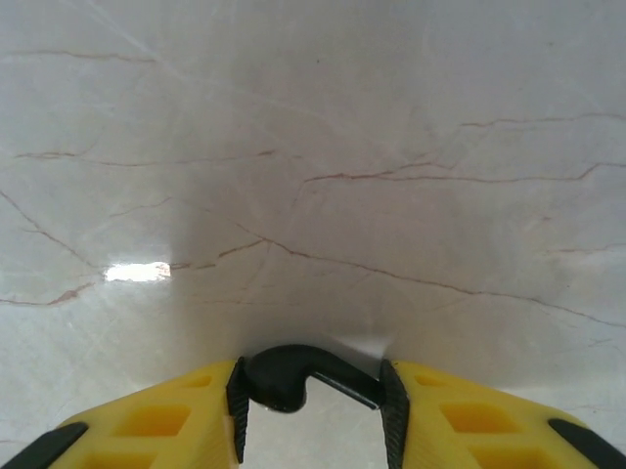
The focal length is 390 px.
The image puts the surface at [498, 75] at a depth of 2.4 inches.
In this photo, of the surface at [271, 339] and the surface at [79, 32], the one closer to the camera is the surface at [79, 32].
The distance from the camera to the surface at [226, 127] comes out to 2.6 inches.
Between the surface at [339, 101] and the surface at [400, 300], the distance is 1.7 inches.
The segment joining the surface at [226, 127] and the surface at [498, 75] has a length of 1.8 inches.
